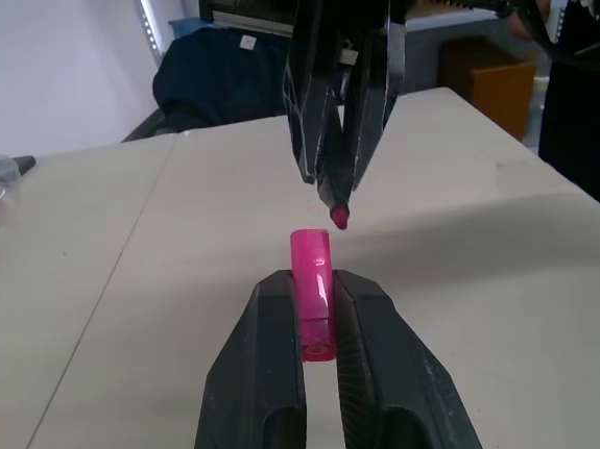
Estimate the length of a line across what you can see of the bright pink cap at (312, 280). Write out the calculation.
Physical span ≈ 3.0 cm
Edges: (309, 230), (319, 360)
Apparent span = √((319 - 309)² + (360 - 230)²) = 130 px
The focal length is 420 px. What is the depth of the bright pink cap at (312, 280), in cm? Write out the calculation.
Depth = focal length · physical span / apparent span = 420 · 3.0 / 130 = 9.7 cm
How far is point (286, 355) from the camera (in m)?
0.066
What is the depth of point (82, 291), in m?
0.337
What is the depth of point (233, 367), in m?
0.068
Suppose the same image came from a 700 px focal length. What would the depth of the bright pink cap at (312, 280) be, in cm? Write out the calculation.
Depth = focal length · physical span / apparent span = 700 · 3.0 / 130 = 16.2 cm
